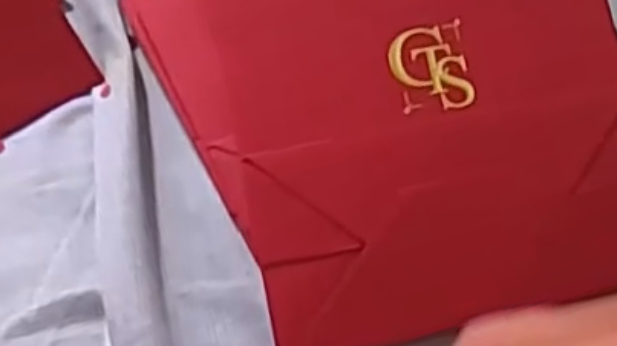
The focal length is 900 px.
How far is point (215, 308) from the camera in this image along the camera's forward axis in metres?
0.318

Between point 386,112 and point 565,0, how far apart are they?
0.251ft

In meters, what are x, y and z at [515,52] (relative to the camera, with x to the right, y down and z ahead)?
(0.072, -0.042, 0.305)

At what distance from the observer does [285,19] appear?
1.026 ft

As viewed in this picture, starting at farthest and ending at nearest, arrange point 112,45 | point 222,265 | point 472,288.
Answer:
point 112,45 → point 222,265 → point 472,288

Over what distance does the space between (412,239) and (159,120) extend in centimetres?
11.6

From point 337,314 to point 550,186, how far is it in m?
0.082

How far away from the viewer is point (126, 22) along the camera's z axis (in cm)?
36.2

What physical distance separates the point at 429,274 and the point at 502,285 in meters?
0.024

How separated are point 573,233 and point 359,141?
0.253 feet

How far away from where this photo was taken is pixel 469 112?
303 mm

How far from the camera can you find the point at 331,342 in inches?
11.49

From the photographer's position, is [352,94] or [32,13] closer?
[352,94]

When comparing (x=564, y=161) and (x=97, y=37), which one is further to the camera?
(x=97, y=37)

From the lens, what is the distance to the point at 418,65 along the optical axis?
0.306m

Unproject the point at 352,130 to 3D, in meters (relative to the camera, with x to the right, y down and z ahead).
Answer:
(0.015, -0.014, 0.300)

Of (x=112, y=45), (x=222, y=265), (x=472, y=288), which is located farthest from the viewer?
(x=112, y=45)

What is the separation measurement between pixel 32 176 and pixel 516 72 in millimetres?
179

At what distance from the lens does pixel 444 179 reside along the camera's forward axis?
0.296 m

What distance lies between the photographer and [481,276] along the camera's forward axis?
286mm

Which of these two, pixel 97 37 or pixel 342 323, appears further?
pixel 97 37

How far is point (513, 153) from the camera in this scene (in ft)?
0.978

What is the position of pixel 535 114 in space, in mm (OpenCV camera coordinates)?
(77, -20, 300)
